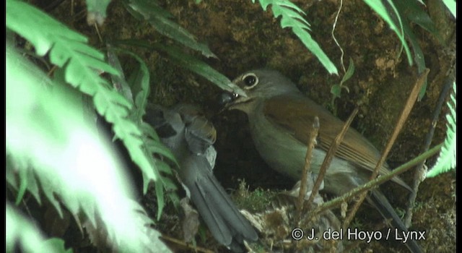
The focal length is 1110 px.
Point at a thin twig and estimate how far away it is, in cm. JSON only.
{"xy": [391, 141], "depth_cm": 73.7}
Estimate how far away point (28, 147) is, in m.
0.504
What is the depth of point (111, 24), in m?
0.813
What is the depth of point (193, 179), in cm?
73.7
